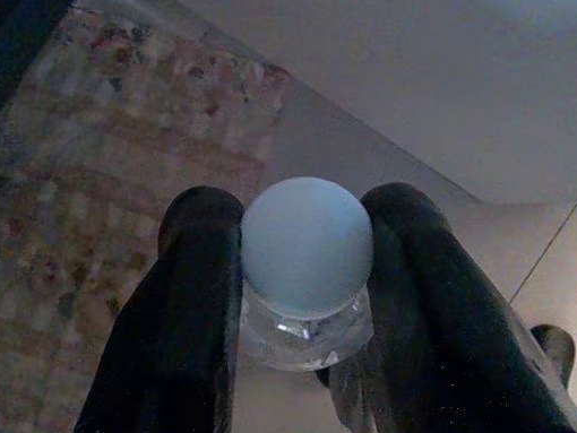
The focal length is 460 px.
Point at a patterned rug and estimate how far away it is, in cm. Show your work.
Pixel: (127, 115)
Opposite edges: (19, 432), (166, 34)
Span in the image = √((166 - 19)² + (432 - 34)²) = 424 px
Real span ≈ 61.9 cm
Depth = focal length × real span / span in the image = 460 × 61.9 / 424 = 67.2 cm
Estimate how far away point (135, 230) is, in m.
0.666
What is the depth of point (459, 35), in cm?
30.0
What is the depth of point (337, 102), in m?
0.644
